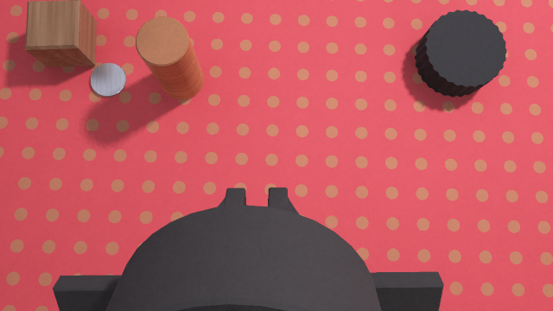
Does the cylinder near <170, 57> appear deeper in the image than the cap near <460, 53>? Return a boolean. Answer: false
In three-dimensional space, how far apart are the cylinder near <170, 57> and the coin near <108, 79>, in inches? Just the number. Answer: 2.7
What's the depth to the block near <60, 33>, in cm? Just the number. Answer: 23.2
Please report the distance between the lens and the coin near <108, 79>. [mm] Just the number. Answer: 254
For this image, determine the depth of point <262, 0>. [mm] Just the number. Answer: 267
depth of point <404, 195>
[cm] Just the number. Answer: 24.9
